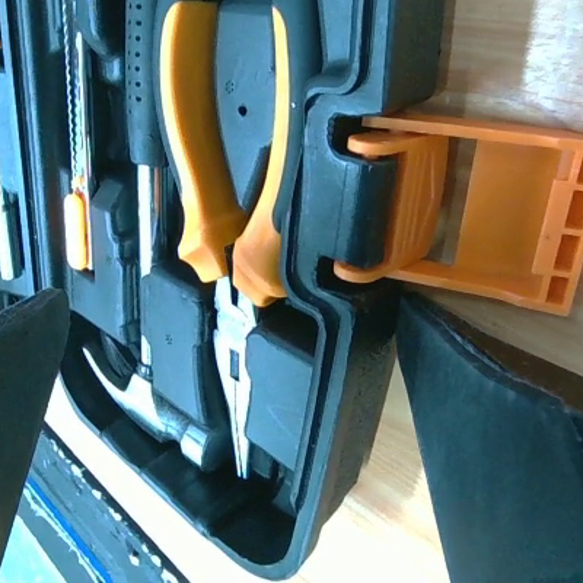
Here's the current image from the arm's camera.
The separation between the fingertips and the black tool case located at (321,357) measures 0.032 m.
